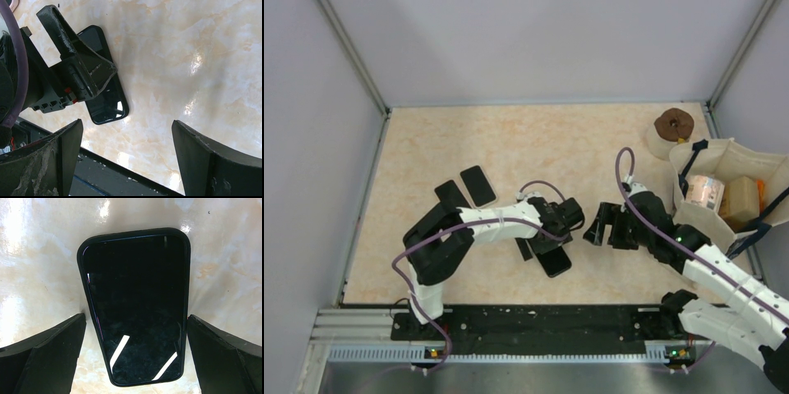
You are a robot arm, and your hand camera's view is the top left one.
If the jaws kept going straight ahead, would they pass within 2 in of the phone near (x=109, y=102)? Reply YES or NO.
NO

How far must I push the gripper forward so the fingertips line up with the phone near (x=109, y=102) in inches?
4 in.

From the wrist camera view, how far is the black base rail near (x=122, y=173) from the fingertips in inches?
Looks like 8 in.

